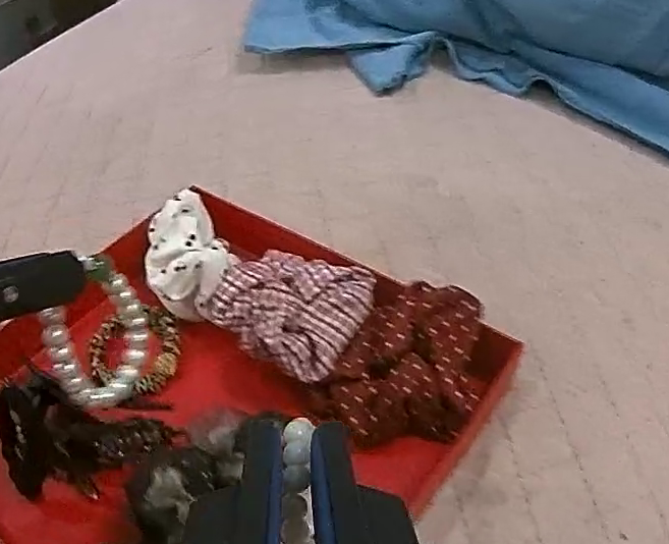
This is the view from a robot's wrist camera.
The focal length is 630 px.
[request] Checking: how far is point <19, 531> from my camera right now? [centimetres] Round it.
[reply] 26 centimeters
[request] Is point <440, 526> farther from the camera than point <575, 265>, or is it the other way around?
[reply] Point <575, 265>
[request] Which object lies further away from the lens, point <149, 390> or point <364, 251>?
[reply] Point <364, 251>
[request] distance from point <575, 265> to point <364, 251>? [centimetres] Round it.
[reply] 14 centimeters
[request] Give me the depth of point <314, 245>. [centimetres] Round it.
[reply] 36 centimeters
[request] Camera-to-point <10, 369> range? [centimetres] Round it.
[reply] 32 centimeters
